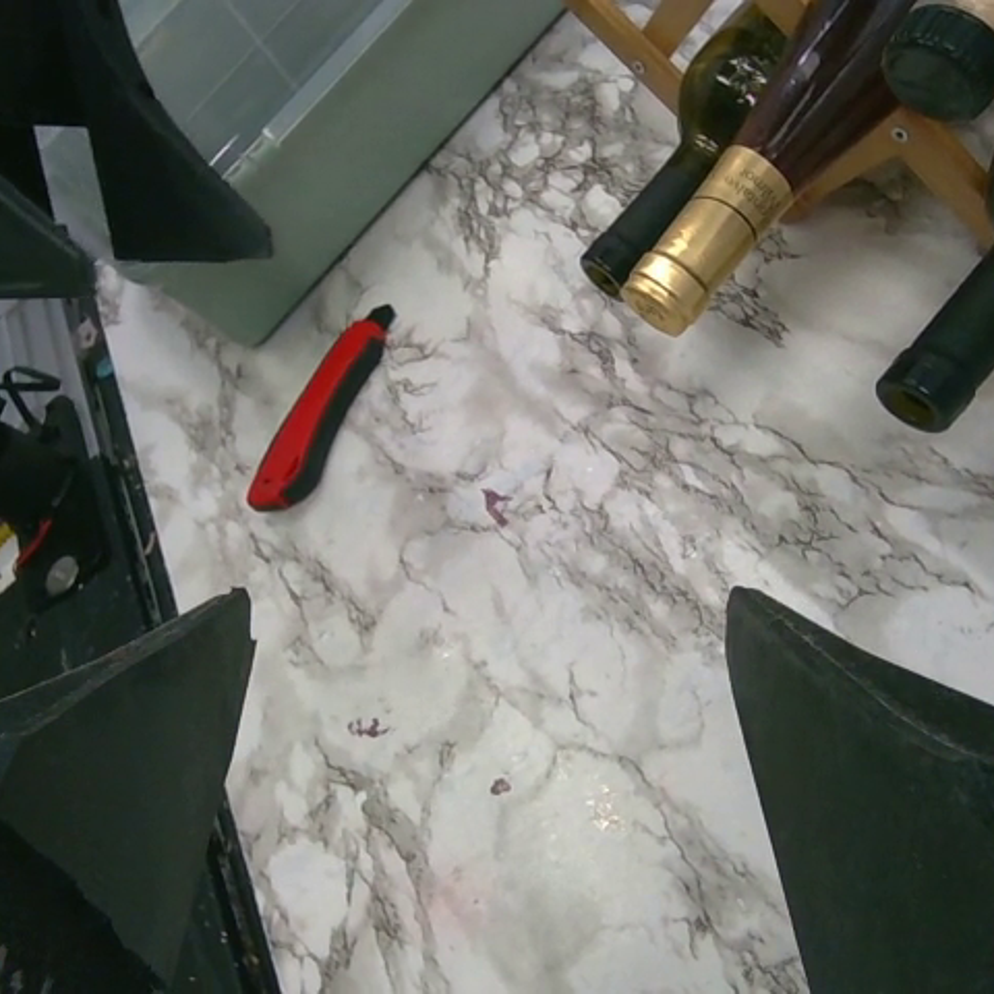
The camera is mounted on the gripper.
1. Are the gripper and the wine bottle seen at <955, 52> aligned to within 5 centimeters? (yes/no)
no
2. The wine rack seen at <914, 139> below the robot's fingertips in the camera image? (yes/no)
no
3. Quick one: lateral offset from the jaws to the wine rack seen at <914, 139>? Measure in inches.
6.7 inches to the right
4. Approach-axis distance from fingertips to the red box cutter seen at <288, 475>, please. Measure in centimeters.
25.2 centimeters
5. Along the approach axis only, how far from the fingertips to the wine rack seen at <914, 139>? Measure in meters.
0.244 meters
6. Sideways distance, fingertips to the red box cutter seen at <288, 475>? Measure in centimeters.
13.3 centimeters to the left
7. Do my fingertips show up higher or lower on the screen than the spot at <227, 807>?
higher
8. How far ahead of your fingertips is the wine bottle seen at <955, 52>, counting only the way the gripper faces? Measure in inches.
4.6 inches
